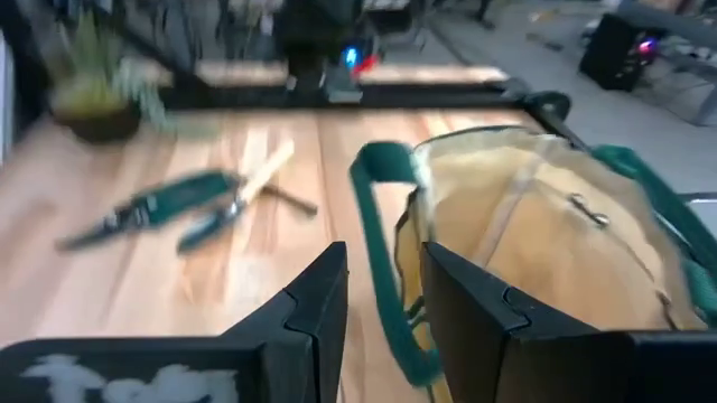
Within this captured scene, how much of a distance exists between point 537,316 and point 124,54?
53.7 cm

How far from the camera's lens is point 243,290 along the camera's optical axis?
1.010 feet

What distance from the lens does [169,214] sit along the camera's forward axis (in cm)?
36.3

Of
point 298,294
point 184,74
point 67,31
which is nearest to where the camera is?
point 298,294

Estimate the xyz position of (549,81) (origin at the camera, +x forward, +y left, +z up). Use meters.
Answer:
(2.886, -1.530, 0.941)

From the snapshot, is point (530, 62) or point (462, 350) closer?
point (462, 350)

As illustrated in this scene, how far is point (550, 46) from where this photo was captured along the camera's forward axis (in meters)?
3.496

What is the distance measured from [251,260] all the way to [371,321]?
0.403ft

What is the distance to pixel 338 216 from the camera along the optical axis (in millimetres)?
384

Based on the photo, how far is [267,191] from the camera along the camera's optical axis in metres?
0.407

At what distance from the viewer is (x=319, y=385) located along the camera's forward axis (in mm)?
65

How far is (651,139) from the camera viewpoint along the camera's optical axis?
231.7cm

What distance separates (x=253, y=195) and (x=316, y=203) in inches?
2.70

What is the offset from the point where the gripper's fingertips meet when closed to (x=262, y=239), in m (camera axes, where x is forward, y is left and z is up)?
(0.244, 0.102, -0.020)

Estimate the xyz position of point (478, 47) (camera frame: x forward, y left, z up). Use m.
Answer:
(3.329, -1.114, 1.391)

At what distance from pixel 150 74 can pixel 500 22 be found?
422.9 cm

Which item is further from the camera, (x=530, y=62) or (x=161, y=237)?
(x=530, y=62)

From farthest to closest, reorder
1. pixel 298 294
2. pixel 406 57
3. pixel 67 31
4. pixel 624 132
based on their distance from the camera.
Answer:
pixel 406 57, pixel 624 132, pixel 67 31, pixel 298 294

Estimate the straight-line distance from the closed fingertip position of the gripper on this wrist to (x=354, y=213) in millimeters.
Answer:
280

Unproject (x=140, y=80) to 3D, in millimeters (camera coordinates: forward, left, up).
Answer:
(455, 272, 150)

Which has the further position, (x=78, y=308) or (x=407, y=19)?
(x=407, y=19)

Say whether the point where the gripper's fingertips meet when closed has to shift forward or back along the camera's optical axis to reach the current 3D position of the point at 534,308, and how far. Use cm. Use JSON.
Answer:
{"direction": "back", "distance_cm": 4.3}

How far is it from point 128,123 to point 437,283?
48.1 centimetres

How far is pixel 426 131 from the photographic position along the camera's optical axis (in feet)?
1.746

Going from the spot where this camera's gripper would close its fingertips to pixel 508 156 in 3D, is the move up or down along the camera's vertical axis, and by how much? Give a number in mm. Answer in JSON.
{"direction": "up", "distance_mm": 46}

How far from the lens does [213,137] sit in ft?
1.581

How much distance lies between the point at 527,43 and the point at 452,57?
1.057m
